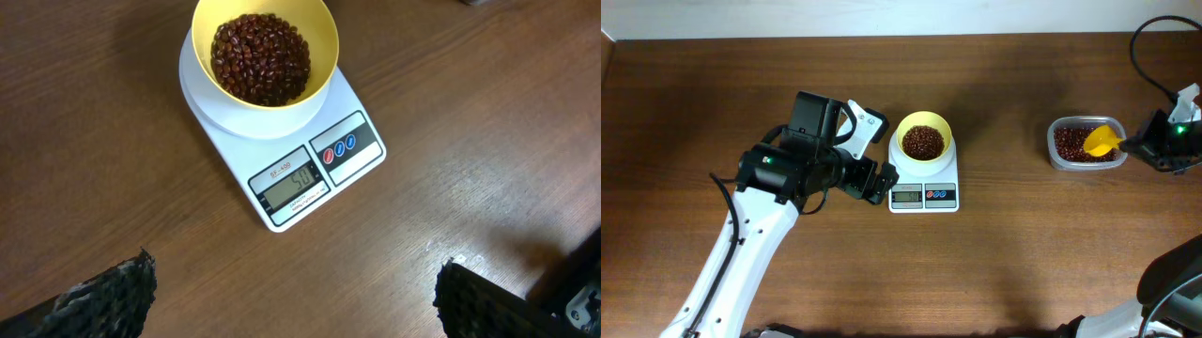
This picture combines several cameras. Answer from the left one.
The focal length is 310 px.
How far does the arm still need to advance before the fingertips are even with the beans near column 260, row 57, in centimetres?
22.3cm.
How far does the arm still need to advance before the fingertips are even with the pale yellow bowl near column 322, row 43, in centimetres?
23.0cm.
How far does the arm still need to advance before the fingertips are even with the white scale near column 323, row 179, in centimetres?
20.7cm.
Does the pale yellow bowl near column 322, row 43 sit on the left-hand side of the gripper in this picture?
No.
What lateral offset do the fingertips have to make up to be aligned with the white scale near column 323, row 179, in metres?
Right: 0.023m.
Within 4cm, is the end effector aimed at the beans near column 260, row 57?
No.
